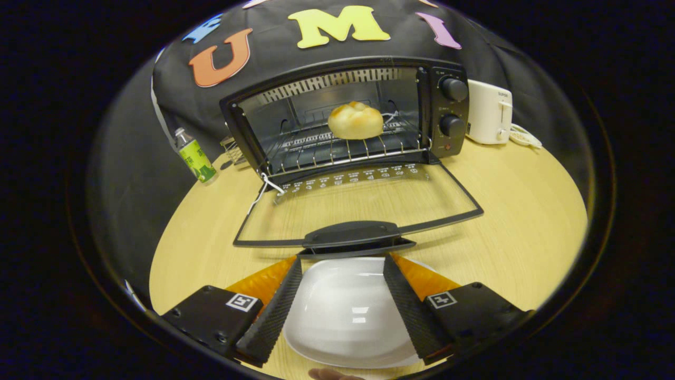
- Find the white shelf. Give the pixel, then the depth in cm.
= not in this picture
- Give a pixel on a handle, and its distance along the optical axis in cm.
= <352, 235>, 13.3cm
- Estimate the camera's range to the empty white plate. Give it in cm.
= 11.4
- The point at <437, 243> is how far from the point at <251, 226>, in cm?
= 24.3
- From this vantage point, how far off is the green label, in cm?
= 31.6
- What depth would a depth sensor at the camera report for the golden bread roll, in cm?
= 21.0
